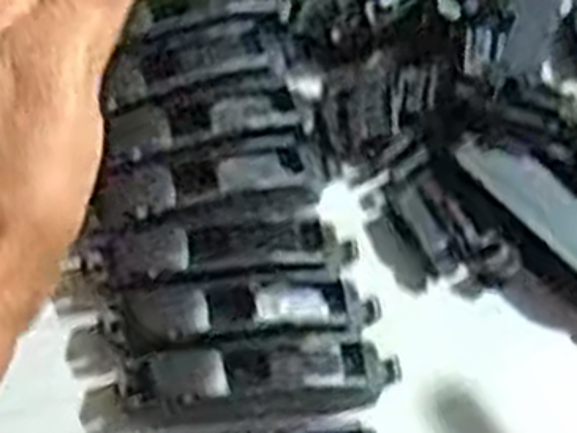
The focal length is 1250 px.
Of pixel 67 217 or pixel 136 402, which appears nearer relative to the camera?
pixel 67 217

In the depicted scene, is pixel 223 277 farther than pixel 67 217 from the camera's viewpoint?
Yes

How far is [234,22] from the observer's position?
383mm

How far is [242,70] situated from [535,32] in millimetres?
90

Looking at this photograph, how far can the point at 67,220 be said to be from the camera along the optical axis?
11.49 inches

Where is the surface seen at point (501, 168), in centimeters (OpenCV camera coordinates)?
(6.1, -1.4, 36.3)

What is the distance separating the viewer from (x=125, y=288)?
342 mm

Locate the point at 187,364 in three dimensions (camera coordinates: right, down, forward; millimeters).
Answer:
(-27, 39, 331)

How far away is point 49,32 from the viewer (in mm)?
292

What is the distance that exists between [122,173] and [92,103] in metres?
0.059

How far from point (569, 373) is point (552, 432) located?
0.018 metres

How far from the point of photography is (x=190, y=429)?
323 mm

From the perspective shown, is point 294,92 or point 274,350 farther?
point 294,92

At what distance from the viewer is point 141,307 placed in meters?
0.340

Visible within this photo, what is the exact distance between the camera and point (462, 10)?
1.235ft

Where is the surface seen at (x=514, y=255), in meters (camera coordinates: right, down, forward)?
(0.064, 0.011, 0.359)

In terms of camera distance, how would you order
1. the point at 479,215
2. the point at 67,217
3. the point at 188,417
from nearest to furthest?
the point at 67,217, the point at 188,417, the point at 479,215

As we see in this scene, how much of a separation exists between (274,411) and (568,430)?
3.32 inches

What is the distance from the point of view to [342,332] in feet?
1.119

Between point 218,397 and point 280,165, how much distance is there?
0.245 ft

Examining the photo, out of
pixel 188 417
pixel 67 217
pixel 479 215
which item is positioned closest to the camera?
pixel 67 217

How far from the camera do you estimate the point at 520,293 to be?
0.359 m
